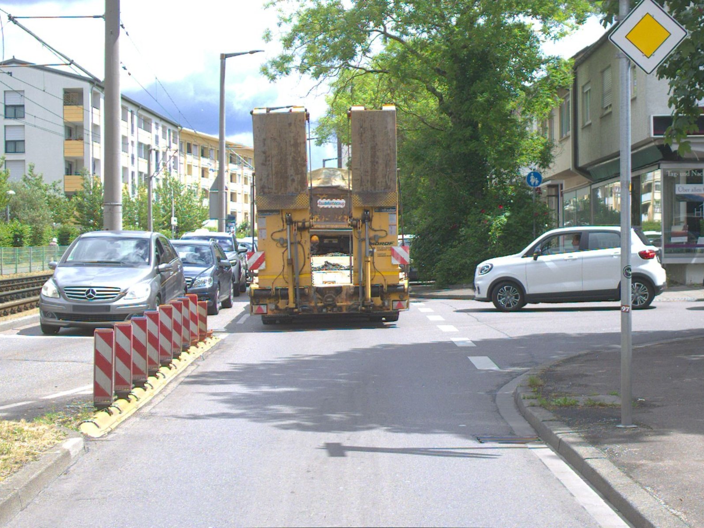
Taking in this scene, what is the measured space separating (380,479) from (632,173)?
31.7 meters

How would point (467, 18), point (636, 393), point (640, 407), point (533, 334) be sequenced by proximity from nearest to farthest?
1. point (640, 407)
2. point (636, 393)
3. point (533, 334)
4. point (467, 18)

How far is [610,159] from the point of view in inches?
1674

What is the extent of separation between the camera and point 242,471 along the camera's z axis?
31.0ft

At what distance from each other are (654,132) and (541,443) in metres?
25.2

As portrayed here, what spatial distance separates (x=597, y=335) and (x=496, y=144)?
19.5 metres

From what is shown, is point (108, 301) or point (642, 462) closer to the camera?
point (642, 462)

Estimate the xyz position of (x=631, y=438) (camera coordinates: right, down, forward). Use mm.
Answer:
(1946, 1208, 10511)

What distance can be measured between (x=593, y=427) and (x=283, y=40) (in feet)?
106

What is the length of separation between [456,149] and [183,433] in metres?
30.2

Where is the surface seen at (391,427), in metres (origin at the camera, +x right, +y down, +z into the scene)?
(0.32, 1.30, 12.14)

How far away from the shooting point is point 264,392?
14.6 m

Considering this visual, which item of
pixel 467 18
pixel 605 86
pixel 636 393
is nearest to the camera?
pixel 636 393

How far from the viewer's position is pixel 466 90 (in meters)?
40.6

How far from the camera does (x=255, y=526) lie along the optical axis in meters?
7.87

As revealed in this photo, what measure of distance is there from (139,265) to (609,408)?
39.7 ft

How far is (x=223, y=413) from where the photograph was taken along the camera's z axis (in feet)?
42.1

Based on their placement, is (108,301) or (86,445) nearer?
(86,445)

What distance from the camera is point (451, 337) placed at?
21.7 m

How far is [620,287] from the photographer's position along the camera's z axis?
27740 mm

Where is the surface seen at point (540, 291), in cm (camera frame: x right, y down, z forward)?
(350, 51, 2802)

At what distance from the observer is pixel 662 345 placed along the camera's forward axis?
19.7m

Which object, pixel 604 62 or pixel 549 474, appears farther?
pixel 604 62
